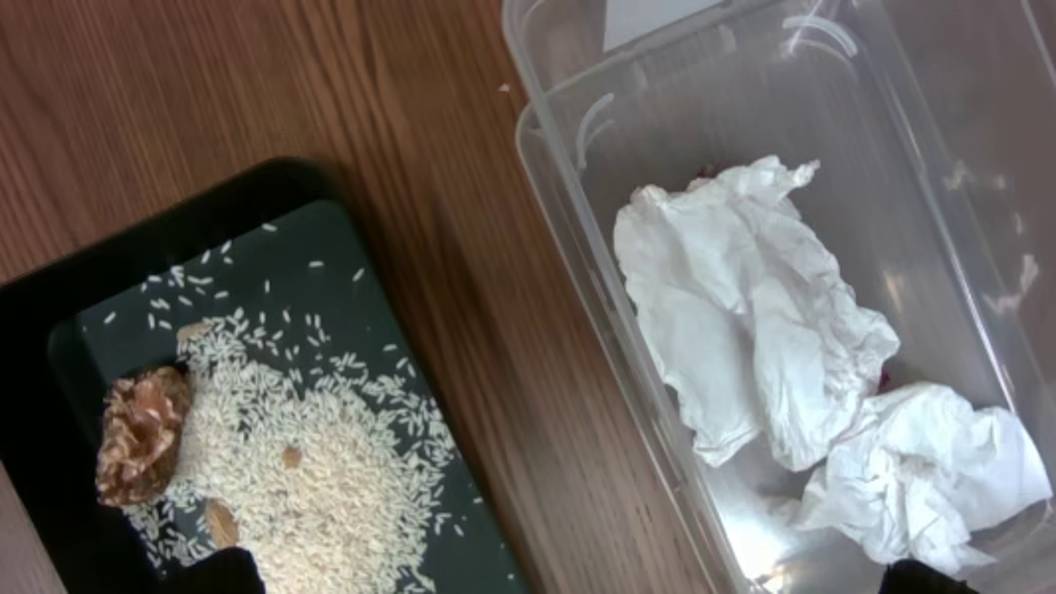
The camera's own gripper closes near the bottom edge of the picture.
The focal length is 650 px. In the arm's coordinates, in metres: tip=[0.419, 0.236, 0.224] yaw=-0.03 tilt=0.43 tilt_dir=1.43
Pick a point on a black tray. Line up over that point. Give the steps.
Black tray: pixel (40, 355)
Going straight down, the gripper lands at: (549, 414)
Error right in the picture ~ -0.247 m
Error up in the picture ~ 0.029 m
Picture right, in the arm's axes = (cos(yaw), sin(yaw)) = (cos(-0.03), sin(-0.03)) = (1.000, -0.030)
Picture up, in the arm's axes = (-sin(yaw), cos(yaw)) = (0.030, 1.000)
Move = error right * picture right + error up * picture up = -0.247 * (1.000, -0.030) + 0.029 * (0.030, 1.000) = (-0.246, 0.036) m
Goal = tip + move = (0.419, 0.236) + (-0.246, 0.036) = (0.173, 0.272) m
Distance to move = sqrt((-0.246)**2 + 0.036**2) = 0.249 m
Lined up already (within 0.02 m)? 0.249 >= 0.02, so no
